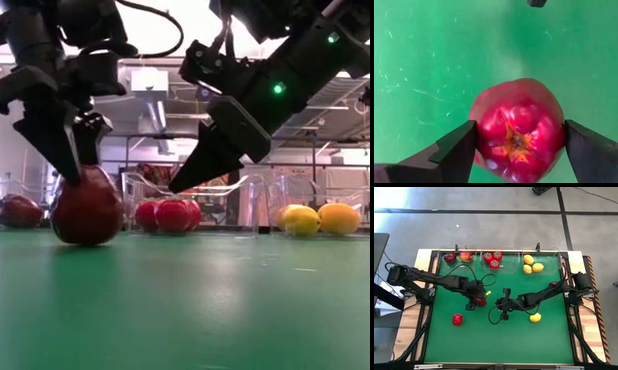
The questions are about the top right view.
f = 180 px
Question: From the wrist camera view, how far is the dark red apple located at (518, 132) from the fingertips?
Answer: Around 1.7 cm.

